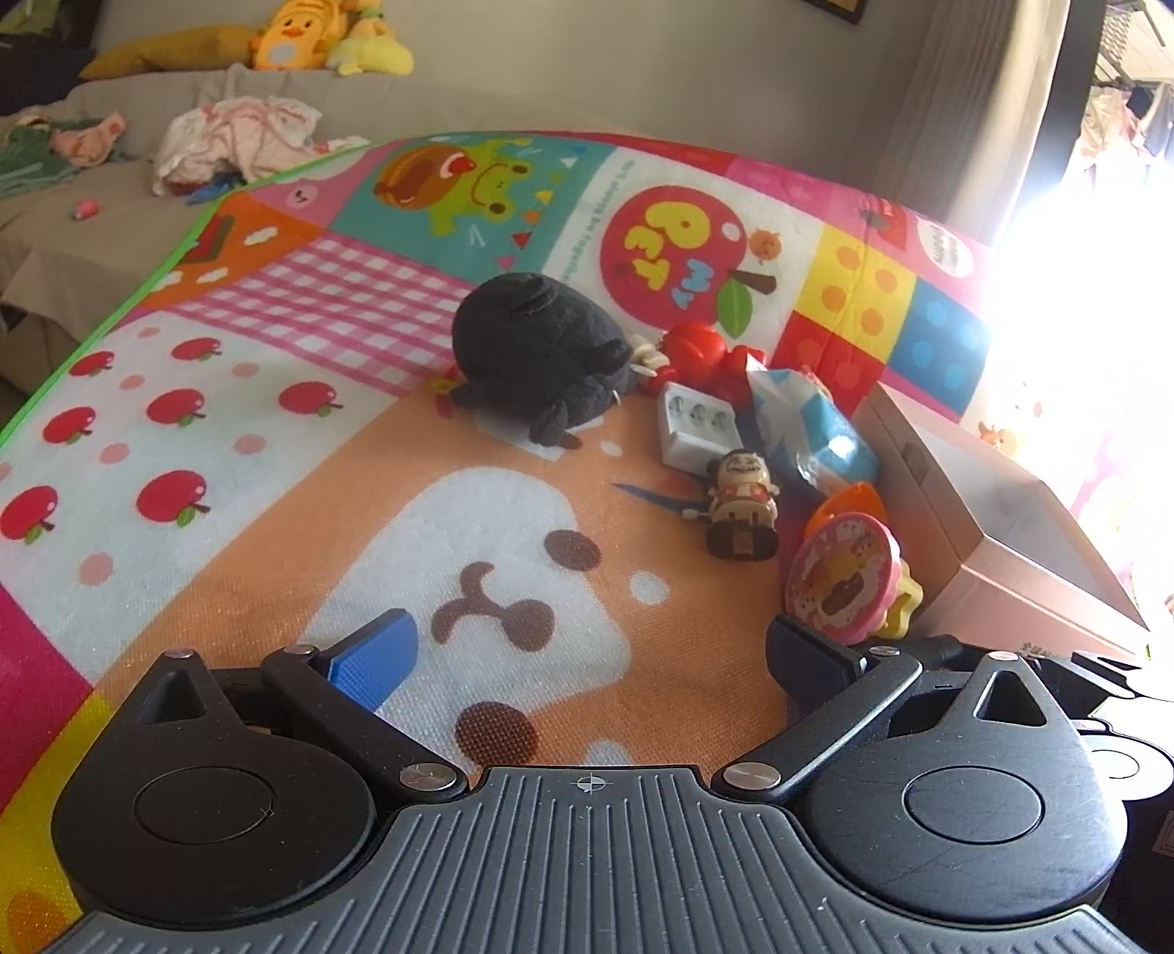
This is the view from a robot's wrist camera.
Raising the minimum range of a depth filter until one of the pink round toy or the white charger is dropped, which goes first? the pink round toy
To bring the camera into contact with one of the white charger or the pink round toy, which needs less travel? the pink round toy
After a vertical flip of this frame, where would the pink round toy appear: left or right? right
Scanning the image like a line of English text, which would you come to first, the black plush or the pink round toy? the black plush
